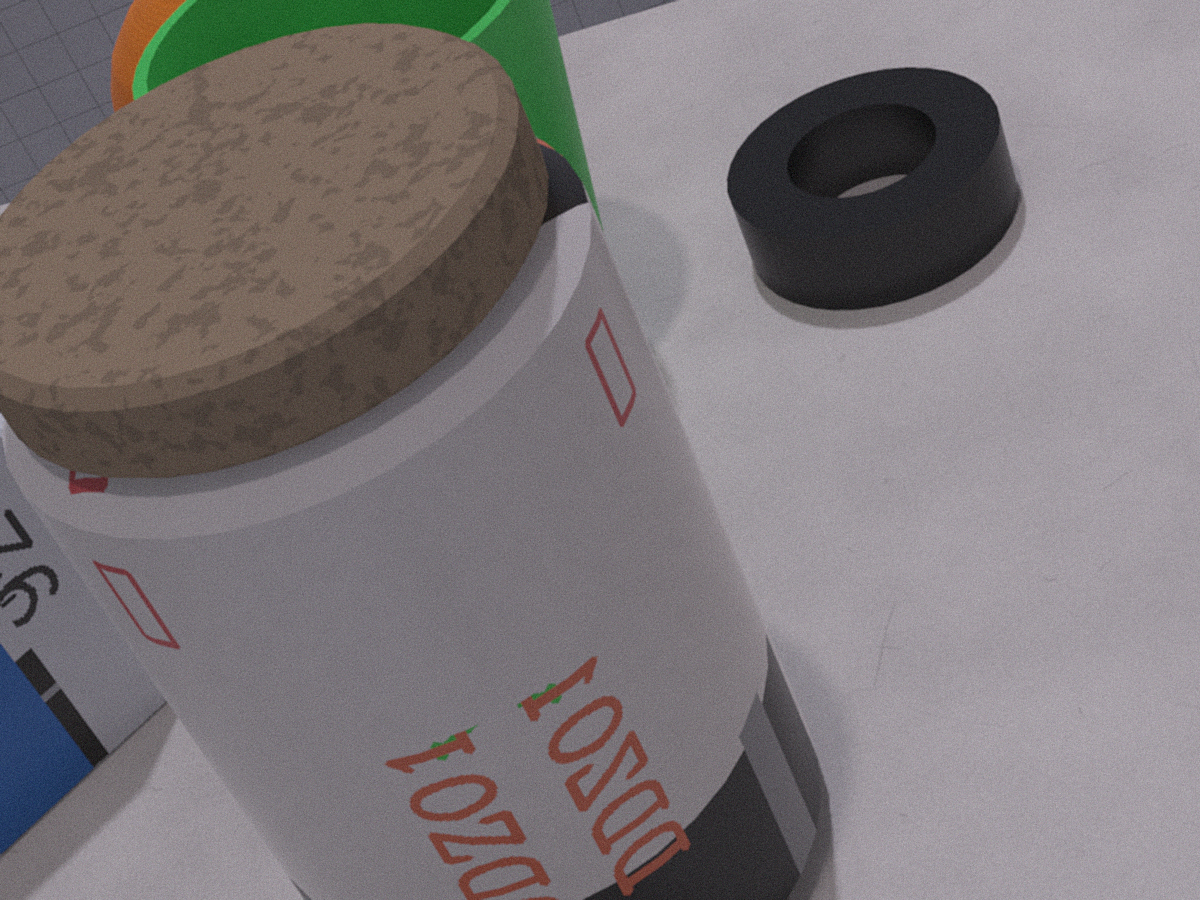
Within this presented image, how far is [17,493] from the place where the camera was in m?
0.389

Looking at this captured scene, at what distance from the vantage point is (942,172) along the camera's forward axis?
43.7 centimetres

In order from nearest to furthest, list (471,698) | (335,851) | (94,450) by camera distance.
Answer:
1. (94,450)
2. (471,698)
3. (335,851)

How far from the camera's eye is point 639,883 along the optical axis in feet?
1.017

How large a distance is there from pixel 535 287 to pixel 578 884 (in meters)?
0.089

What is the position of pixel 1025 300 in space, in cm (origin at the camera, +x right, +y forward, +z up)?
(8.4, 43.0, 3.0)

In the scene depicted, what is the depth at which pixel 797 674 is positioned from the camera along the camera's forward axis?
376 mm

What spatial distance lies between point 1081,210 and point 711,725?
182 millimetres

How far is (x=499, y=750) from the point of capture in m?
0.286

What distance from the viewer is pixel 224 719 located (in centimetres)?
28.8

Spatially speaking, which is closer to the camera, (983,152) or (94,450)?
(94,450)

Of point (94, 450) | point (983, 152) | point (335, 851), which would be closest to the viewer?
point (94, 450)

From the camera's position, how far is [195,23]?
1.447ft

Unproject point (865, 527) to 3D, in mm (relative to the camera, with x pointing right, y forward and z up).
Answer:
(49, 397, -14)

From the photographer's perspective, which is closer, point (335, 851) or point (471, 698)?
point (471, 698)

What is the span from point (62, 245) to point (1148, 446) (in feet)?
0.660

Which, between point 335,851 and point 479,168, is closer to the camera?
point 479,168

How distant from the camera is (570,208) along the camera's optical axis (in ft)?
0.922

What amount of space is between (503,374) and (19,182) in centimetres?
64.2

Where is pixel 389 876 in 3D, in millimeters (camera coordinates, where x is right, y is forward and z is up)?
(-29, 303, -60)

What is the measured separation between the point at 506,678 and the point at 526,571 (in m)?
0.016

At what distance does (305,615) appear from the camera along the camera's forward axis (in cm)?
26.7

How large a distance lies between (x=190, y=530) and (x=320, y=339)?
1.20 inches
